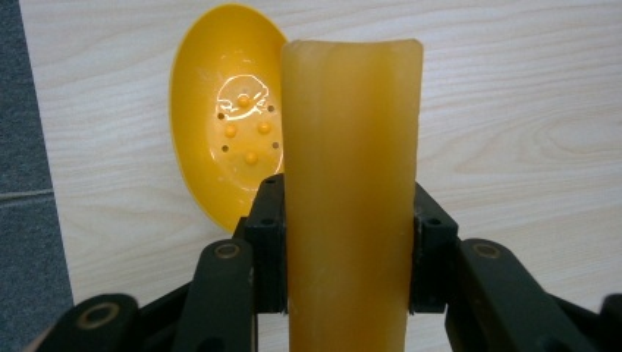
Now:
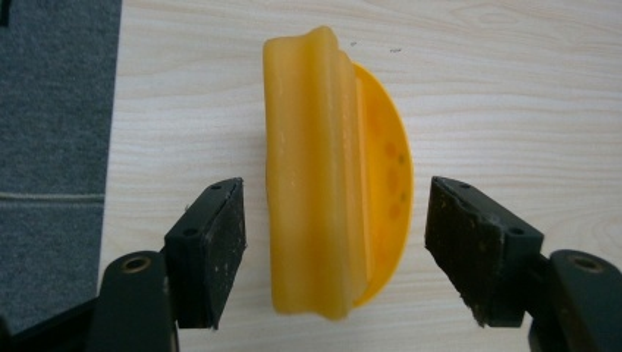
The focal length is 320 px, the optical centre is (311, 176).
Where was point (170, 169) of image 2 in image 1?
[105, 147]
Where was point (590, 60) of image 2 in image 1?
out of view
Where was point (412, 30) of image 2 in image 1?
out of view
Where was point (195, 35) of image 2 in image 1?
[98, 12]
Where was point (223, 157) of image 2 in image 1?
[151, 127]
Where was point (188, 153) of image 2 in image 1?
[117, 129]
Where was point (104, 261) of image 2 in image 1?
[65, 237]
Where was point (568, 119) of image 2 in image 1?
[503, 26]
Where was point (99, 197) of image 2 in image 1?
hidden
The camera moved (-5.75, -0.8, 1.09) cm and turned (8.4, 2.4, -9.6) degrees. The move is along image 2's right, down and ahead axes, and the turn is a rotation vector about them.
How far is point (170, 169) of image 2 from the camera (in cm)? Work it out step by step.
In image 1: (105, 147)
Lens distortion: small
Corrected for the turn = (105, 147) rotated by (-8.4, -2.4, 9.6) degrees = (92, 158)
Shift in x = 92 − 170 = -78 px
Pixels from centre = 92 − 311 = -219 px
Depth = (focal length × move right − pixels from centre × move ahead) / shift = (320 × (-5.75) − (-219) × 1.09) / (-78) = (-1840 − (-238.71)) / (-78) = -1601.29 / (-78) = 20.5 cm
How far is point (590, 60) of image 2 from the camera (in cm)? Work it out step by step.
In image 1: out of view, so can't triangulate
Depth ≈ 28.1 cm
